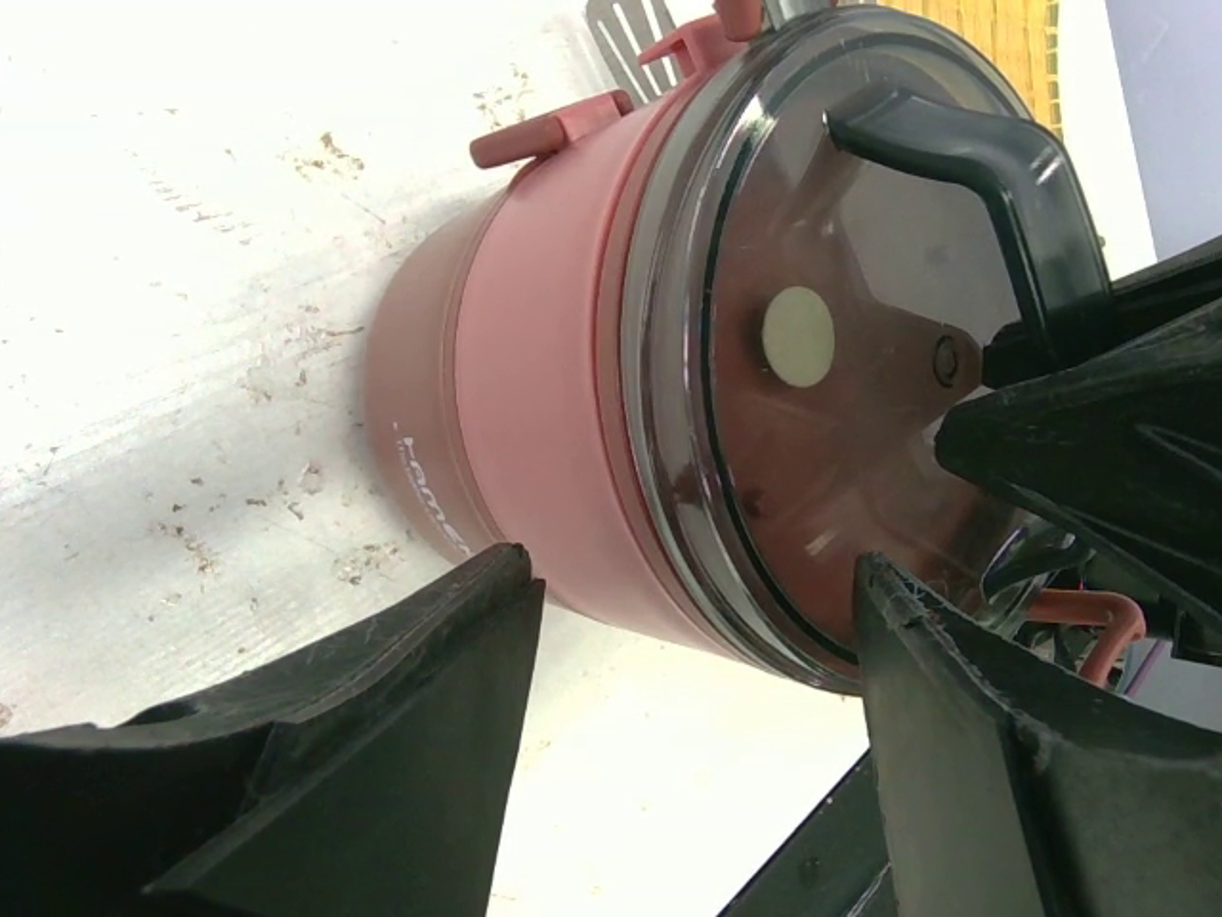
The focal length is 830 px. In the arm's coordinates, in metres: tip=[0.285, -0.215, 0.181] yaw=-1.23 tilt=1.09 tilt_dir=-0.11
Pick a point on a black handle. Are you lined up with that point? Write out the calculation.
Black handle: pixel (990, 153)
Where the gripper would land if lowered vertically: (690, 562)
Error right in the image: about 0.028 m
Error up in the image: about 0.069 m
Image right, in the arm's axes = (cos(yaw), sin(yaw)) = (cos(-1.23), sin(-1.23)) = (0.334, -0.942)
Image up, in the arm's axes = (-sin(yaw), cos(yaw)) = (0.942, 0.334)
Move = error right * image right + error up * image up = 0.028 * (0.334, -0.942) + 0.069 * (0.942, 0.334) = (0.074, -0.003) m
Goal = tip + move = (0.285, -0.215) + (0.074, -0.003) = (0.359, -0.218) m
Distance to move = sqrt(0.074^2 + (-0.003)^2) = 0.074 m
Lined up (within 0.02 m)? 0.074 >= 0.02, so no
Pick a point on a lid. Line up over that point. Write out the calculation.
Lid: pixel (816, 304)
Where the gripper would land if lowered vertically: (690, 562)
Error right in the image: about 0.019 m
Error up in the image: about 0.047 m
Image right, in the arm's axes = (cos(yaw), sin(yaw)) = (cos(-1.23), sin(-1.23)) = (0.334, -0.942)
Image up, in the arm's axes = (-sin(yaw), cos(yaw)) = (0.942, 0.334)
Move = error right * image right + error up * image up = 0.019 * (0.334, -0.942) + 0.047 * (0.942, 0.334) = (0.051, -0.002) m
Goal = tip + move = (0.285, -0.215) + (0.051, -0.002) = (0.336, -0.217) m
Distance to move = sqrt(0.051^2 + (-0.002)^2) = 0.051 m
Already lined up (within 0.02 m)? 0.051 >= 0.02, so no
